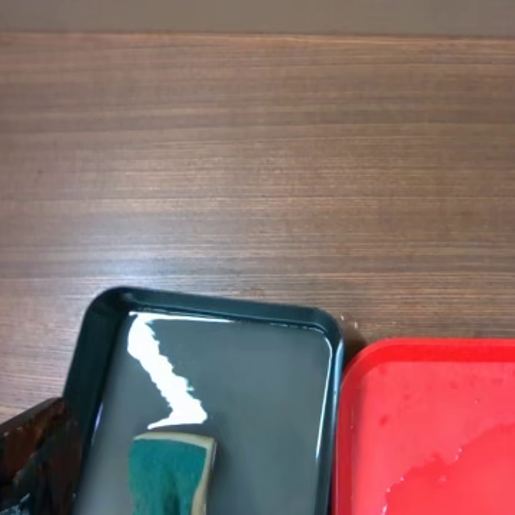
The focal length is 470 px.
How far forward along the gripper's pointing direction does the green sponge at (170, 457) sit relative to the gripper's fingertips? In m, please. Ignoring sideways offset, the green sponge at (170, 457) is ahead of the fingertips along the gripper's pointing direction by 0.143 m.
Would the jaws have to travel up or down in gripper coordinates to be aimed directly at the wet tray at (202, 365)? In the gripper's frame, the vertical direction toward the wet tray at (202, 365) is down.
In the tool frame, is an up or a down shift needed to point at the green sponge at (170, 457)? In gripper coordinates, the vertical direction toward the green sponge at (170, 457) is down.
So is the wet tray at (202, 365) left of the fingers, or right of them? To reach the wet tray at (202, 365), the hand has to go left.
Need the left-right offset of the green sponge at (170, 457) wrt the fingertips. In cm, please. The left-right offset of the green sponge at (170, 457) with respect to the end effector is 9.0 cm to the left.
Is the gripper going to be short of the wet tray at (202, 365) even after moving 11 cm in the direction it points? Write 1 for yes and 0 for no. 1
